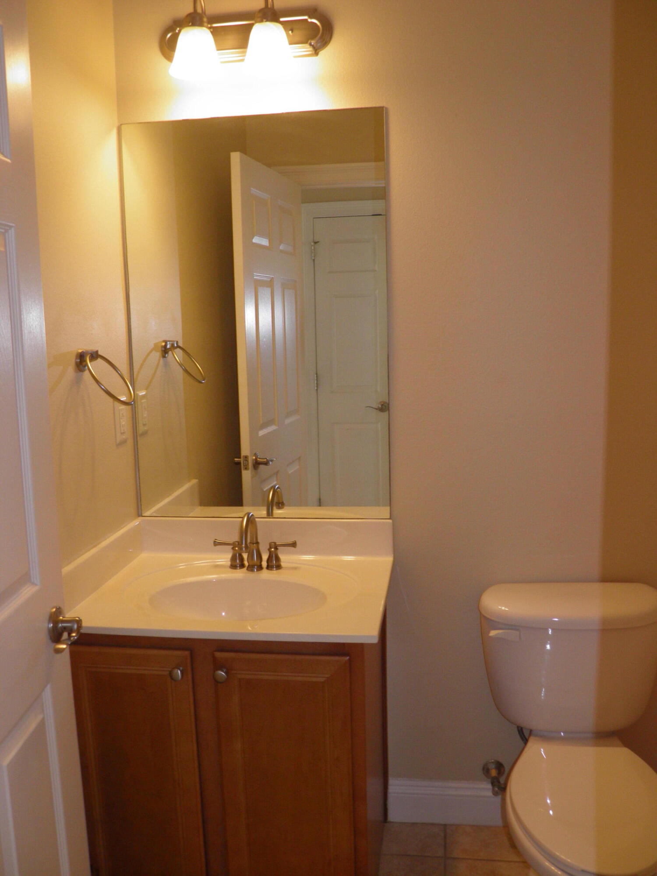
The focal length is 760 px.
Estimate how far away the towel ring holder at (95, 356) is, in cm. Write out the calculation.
Edges: (76, 354), (133, 402)
Actual size: about 17.8 cm
Size in the image = sqrt((133 - 76)^2 + (402 - 354)^2) = 75 px
Depth = focal length * actual size / size in the image = 760 * 17.8 / 75 = 180.4 cm
